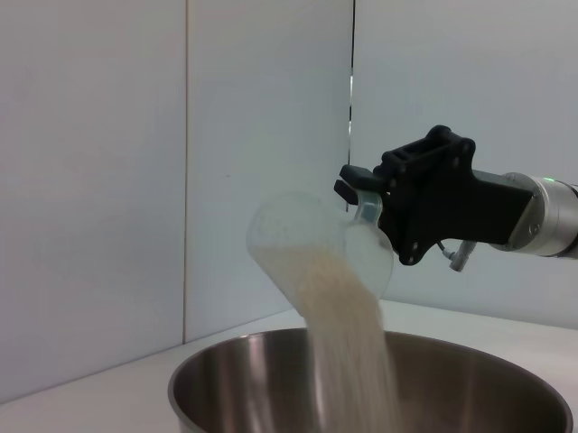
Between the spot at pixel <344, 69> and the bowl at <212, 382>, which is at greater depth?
the spot at pixel <344, 69>
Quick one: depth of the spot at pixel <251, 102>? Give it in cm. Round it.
74 cm
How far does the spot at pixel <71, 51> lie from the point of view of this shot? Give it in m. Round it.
0.52 m
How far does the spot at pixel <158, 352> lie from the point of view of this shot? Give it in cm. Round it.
64 cm
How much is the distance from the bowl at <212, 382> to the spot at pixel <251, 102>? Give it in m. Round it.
0.46 m
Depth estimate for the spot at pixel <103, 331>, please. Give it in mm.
571 mm
